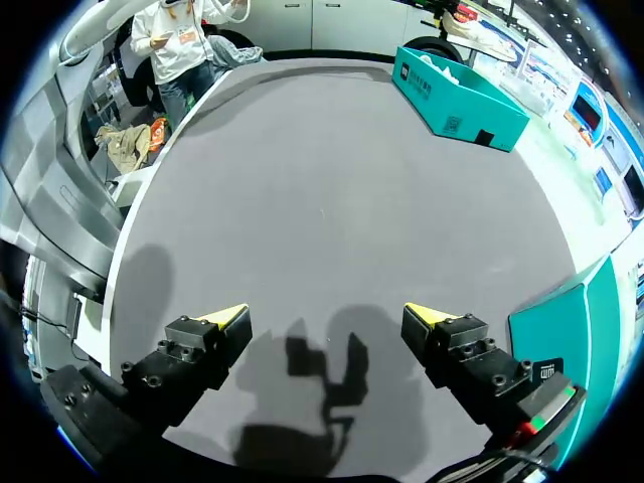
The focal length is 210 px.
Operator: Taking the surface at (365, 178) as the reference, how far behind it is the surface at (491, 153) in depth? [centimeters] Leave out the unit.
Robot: 7.8
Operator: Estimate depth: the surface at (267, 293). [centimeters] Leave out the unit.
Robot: 23.1
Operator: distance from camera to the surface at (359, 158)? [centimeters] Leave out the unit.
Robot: 34.7
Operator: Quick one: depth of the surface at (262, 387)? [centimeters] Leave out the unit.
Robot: 17.6
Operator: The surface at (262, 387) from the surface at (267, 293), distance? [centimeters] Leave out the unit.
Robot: 11.1
